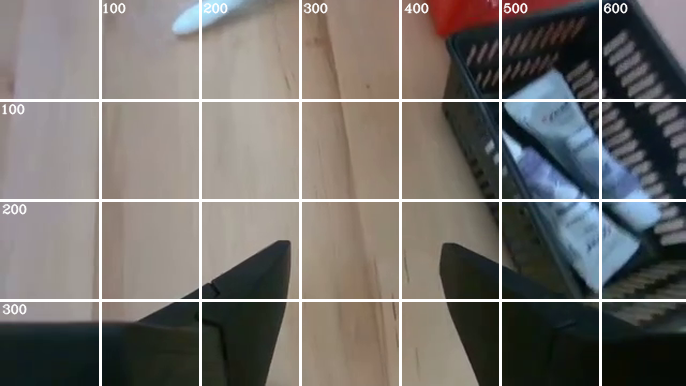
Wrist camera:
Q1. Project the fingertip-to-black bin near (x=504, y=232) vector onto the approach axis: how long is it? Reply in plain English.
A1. Roughly 2.8 inches.

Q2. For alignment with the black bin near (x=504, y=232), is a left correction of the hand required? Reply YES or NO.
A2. NO

